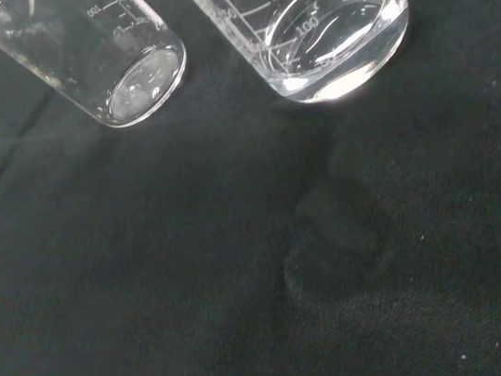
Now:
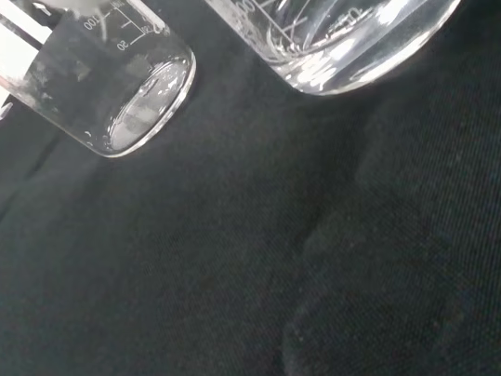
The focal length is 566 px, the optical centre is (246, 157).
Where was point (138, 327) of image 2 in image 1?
[170, 260]
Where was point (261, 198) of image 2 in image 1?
[259, 175]
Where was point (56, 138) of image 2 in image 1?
[45, 99]
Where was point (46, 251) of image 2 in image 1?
[65, 202]
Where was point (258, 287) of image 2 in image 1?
[263, 235]
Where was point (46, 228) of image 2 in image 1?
[59, 182]
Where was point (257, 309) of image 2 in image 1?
[264, 249]
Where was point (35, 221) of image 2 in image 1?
[43, 175]
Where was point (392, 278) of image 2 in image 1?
[353, 232]
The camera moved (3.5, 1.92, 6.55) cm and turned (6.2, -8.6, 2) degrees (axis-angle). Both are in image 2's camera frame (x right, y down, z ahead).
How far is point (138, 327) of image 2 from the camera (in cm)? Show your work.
In image 1: (170, 260)
Lens distortion: small
With the camera's turn undone = (170, 260) rotated by (-6.2, 8.6, -2) degrees = (259, 325)
Disparity in x = 259 − 138 = 121 px
Pixels from centre = 259 − 246 = 13 px
Depth = (focal length × move right − pixels from centre × move ahead) / disparity = (566 × 3.5 − 13 × 6.55) / 121 = (1981 − 85.15) / 121 = 1895.85 / 121 = 15.7 cm
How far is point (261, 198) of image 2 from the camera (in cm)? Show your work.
In image 1: (259, 175)
Lens distortion: small
With the camera's turn undone = (259, 175) rotated by (-6.2, 8.6, -2) degrees = (347, 236)
Disparity in x = 347 − 261 = 86 px
Pixels from centre = 347 − 246 = 101 px
Depth = (focal length × move right − pixels from centre × move ahead) / disparity = (566 × 3.5 − 101 × 6.55) / 86 = (1981 − 661.55) / 86 = 1319.45 / 86 = 15.3 cm
